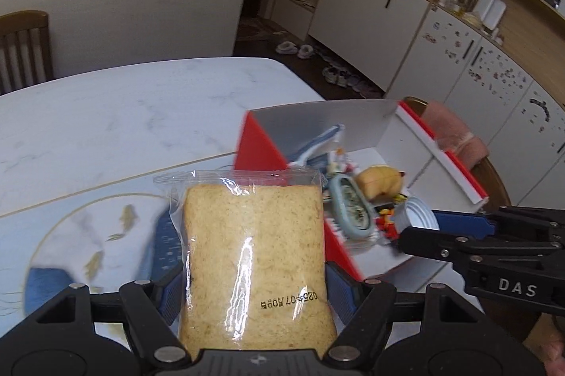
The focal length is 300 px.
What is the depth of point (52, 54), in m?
0.878
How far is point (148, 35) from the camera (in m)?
1.077
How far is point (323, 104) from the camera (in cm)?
35.8
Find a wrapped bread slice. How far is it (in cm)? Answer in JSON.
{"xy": [256, 269], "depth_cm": 13.7}
